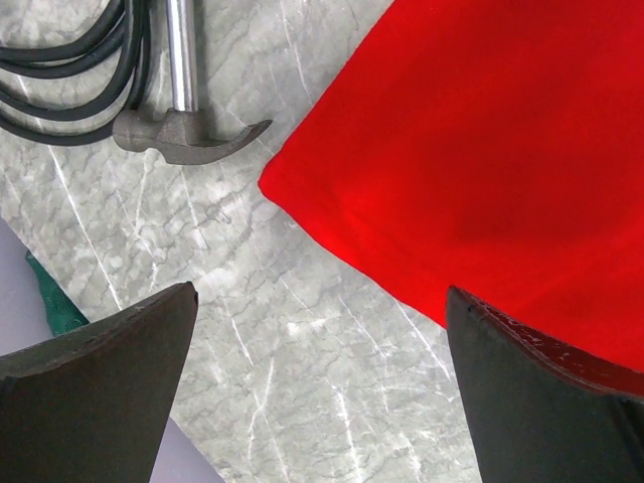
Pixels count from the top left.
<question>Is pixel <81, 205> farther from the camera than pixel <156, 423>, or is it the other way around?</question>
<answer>Pixel <81, 205></answer>
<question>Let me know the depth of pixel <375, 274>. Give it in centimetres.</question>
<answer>18.8 cm</answer>
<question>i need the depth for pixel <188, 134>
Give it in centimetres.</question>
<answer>17.3 cm</answer>
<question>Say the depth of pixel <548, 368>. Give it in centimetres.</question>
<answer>7.7 cm</answer>
